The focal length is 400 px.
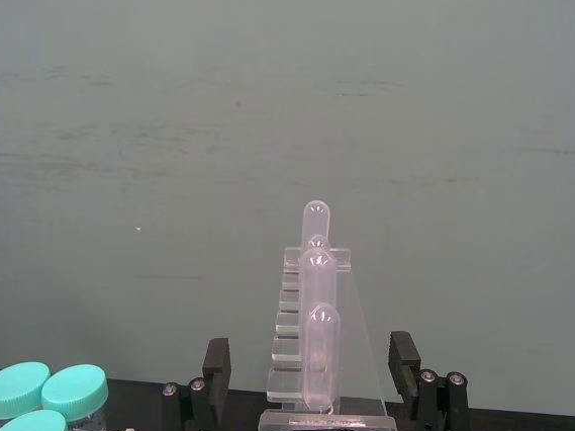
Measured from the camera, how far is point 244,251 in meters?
0.636

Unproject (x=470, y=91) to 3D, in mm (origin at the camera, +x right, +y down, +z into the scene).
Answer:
(242, -164, 518)

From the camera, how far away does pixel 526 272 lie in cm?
58.8

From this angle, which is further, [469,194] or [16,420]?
[469,194]

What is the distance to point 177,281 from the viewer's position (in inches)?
26.35

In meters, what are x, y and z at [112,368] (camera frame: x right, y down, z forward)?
(-0.323, 0.284, 0.741)

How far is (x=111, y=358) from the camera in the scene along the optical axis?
2.408 ft

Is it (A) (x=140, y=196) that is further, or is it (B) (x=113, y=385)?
(A) (x=140, y=196)

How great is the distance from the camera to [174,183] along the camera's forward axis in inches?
24.02

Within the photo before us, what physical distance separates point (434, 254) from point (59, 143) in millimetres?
595

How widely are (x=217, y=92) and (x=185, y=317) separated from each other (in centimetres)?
38.2

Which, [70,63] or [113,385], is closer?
[113,385]

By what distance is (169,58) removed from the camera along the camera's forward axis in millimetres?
547

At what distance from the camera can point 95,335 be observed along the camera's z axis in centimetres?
72.0

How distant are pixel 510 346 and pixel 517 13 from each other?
496mm

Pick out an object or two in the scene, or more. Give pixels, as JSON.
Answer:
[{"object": "rack", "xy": [288, 346]}]

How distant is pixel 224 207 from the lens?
61.4cm

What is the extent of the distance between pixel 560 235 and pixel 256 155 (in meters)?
0.454
